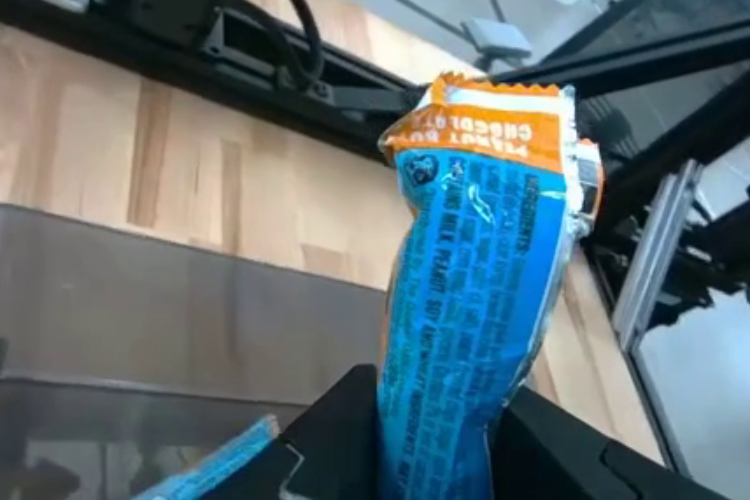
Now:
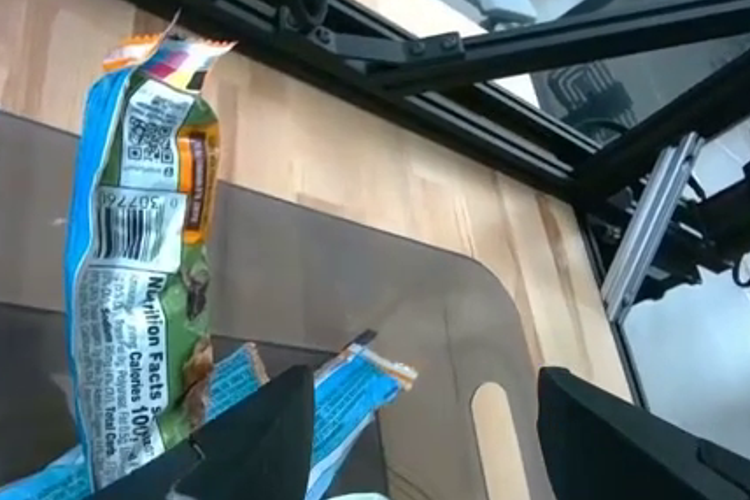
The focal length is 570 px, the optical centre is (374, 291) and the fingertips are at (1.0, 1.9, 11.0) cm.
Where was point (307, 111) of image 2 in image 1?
[308, 162]
